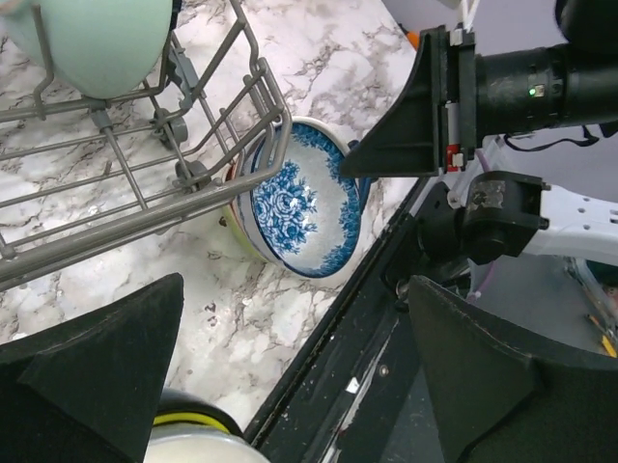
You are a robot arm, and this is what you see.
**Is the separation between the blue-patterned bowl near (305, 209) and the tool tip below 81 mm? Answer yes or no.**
No

